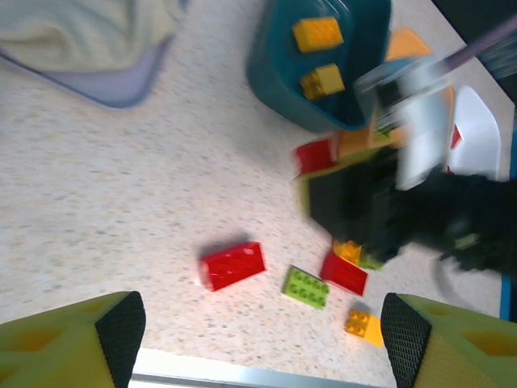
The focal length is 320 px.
<question>Assuming x increases rightward, does the small orange-yellow plastic lego brick at 363,325 have a larger x-coordinate than the image's centre pixel?</question>
<answer>yes</answer>
<question>Does the part of the teal bin at 361,46 fall inside the right half of the frame?</question>
<answer>yes</answer>
